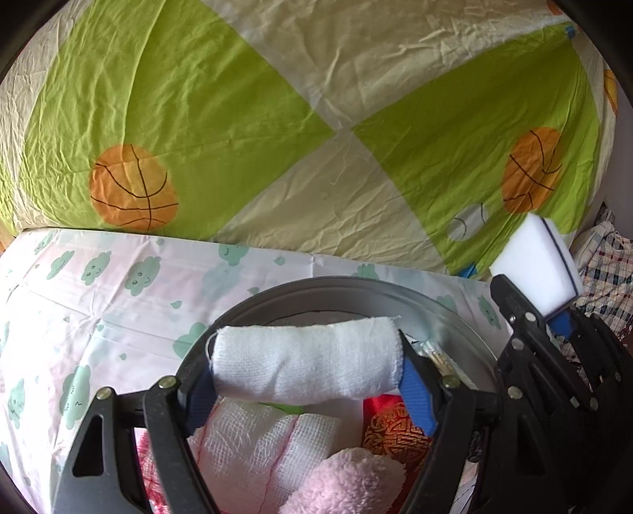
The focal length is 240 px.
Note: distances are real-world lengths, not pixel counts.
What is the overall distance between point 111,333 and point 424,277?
0.41 meters

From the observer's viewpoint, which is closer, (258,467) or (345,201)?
(258,467)

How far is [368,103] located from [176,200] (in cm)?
24.3

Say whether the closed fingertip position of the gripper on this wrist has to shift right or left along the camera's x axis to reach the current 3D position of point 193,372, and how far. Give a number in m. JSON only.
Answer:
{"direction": "left", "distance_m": 0.043}

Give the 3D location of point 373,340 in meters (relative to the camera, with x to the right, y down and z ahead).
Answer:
(0.026, 0.028, 0.093)

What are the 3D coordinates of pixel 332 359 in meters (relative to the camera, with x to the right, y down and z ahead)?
(0.009, 0.034, 0.087)

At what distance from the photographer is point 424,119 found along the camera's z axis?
0.20m

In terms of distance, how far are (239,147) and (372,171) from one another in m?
0.15

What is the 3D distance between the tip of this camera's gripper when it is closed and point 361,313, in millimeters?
133

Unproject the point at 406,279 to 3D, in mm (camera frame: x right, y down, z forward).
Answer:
(136, 13, 322)

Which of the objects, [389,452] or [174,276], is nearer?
[389,452]

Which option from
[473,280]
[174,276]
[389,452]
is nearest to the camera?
[389,452]

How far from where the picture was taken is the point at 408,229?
311 millimetres

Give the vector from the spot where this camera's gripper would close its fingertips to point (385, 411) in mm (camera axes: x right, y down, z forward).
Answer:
(60, 76, 29)

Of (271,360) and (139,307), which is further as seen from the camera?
(139,307)

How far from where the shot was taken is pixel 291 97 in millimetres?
179

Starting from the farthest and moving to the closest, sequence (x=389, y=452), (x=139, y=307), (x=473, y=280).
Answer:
(x=473, y=280)
(x=139, y=307)
(x=389, y=452)

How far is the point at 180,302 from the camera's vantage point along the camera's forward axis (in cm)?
24.1

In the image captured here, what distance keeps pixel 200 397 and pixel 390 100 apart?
0.26m

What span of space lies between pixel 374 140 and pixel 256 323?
215 mm

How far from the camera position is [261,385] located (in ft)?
0.27

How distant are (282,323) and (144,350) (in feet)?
0.47

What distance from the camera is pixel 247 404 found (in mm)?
122

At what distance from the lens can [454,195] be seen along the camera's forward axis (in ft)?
0.88

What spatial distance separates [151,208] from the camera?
0.26 metres

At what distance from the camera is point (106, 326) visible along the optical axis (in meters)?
0.19

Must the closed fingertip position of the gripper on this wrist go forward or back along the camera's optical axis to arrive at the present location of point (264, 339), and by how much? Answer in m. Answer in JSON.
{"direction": "back", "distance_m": 0.039}
